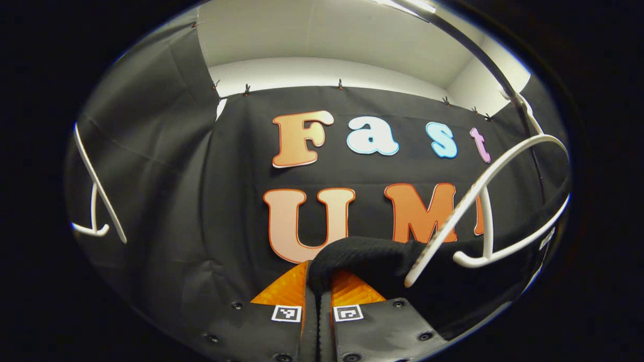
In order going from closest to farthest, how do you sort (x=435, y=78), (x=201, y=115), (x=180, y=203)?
(x=180, y=203) → (x=201, y=115) → (x=435, y=78)

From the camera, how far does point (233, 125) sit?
0.731 metres

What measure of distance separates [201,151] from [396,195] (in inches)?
33.49

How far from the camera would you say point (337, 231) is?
0.536 meters

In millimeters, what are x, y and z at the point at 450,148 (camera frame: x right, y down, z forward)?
(639, -184, 640)

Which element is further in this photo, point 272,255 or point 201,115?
point 201,115

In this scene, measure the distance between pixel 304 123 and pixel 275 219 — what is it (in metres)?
0.489

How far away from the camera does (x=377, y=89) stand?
33.07 inches

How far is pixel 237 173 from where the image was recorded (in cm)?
65.1

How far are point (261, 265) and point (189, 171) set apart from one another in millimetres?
519

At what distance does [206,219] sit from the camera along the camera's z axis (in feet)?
1.730

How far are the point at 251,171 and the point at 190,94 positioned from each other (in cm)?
52.5

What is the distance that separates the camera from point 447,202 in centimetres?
53.9

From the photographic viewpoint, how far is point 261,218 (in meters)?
0.581

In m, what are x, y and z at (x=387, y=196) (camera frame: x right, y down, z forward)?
(0.237, 0.064, 0.576)

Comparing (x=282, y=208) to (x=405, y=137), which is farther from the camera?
(x=405, y=137)

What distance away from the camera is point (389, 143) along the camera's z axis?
0.677m

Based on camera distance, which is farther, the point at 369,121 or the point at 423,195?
the point at 369,121

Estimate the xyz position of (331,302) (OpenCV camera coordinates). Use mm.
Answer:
(6, 78, 72)

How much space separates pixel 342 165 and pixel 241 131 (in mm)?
523

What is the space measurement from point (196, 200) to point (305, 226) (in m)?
0.450

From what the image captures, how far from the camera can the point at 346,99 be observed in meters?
0.803

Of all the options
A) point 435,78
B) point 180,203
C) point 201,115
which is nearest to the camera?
point 180,203
